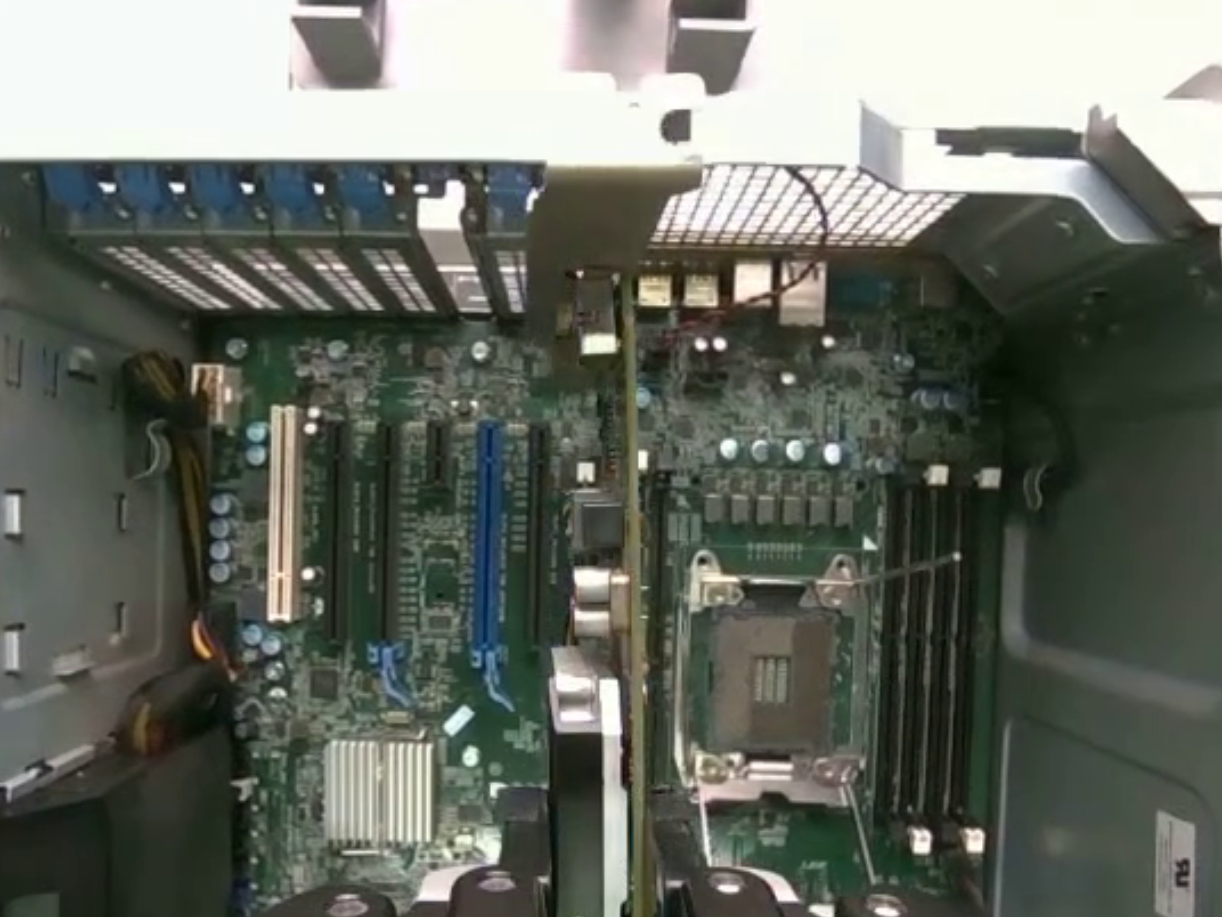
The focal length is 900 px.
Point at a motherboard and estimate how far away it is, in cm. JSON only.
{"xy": [413, 471], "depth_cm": 36.8}
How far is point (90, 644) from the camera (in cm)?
29.5
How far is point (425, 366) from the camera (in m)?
0.37
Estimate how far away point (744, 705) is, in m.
0.36
